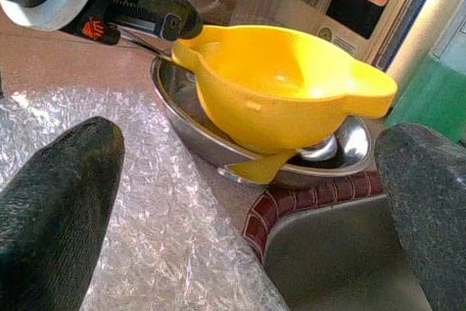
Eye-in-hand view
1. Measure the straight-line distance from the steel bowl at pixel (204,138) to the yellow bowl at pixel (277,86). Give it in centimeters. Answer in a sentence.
The distance from the steel bowl at pixel (204,138) to the yellow bowl at pixel (277,86) is 10.4cm.
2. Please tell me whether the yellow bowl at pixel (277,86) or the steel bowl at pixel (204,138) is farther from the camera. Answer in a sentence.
Measured from the camera, the farther of the yellow bowl at pixel (277,86) and the steel bowl at pixel (204,138) is the yellow bowl.
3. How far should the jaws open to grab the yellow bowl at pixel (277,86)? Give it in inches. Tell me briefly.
Width-wise, the yellow bowl at pixel (277,86) comes in at 4.7in.
